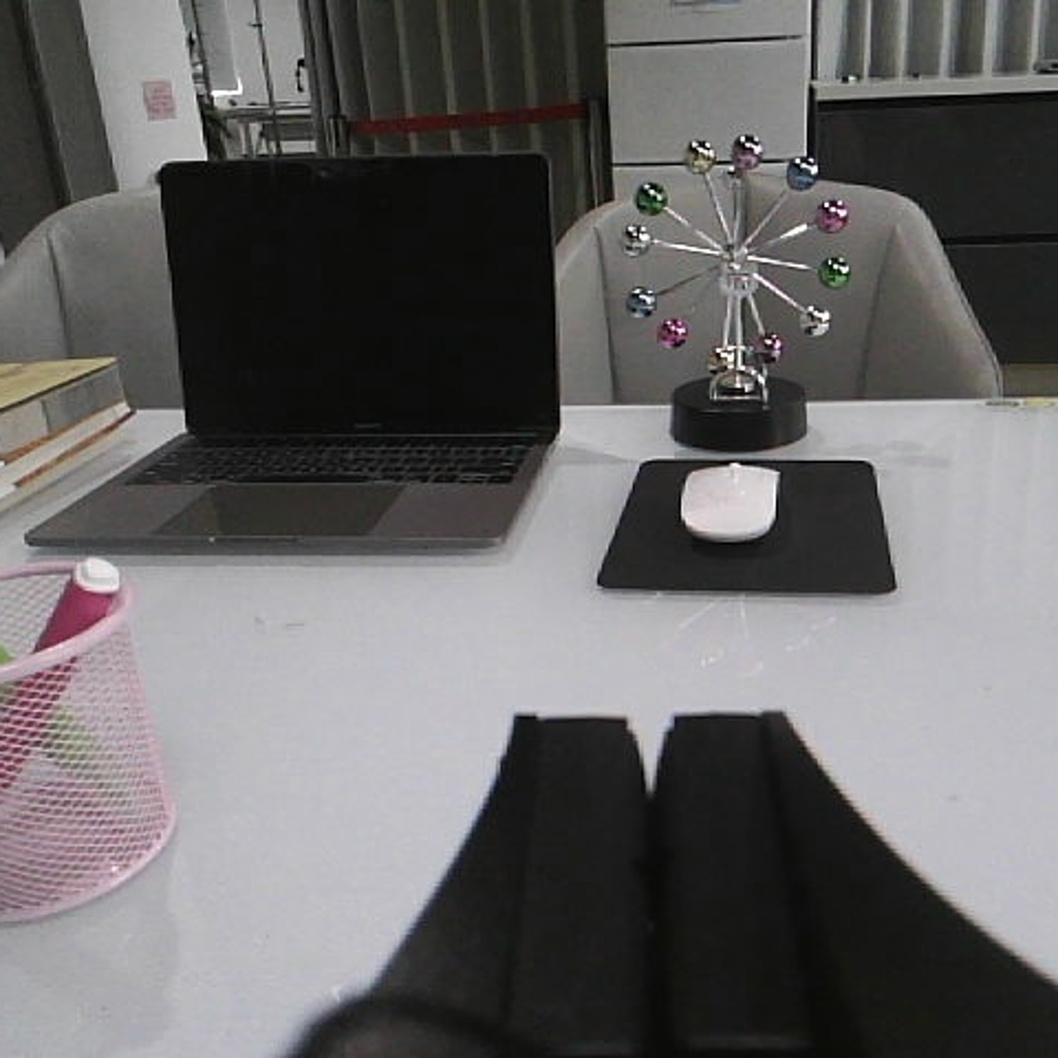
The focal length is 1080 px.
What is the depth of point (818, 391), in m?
1.028
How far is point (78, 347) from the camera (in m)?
1.217
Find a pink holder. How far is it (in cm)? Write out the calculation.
Location: (54, 805)
Opposite edges: (55, 563), (55, 911)
Span in pixels = 911 − 563 = 348 px
Actual span ≈ 12.6 cm
Depth = focal length × actual span ÷ span in pixels = 1080 × 12.6 ÷ 348 = 39.1 cm
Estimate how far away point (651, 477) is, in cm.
75.3
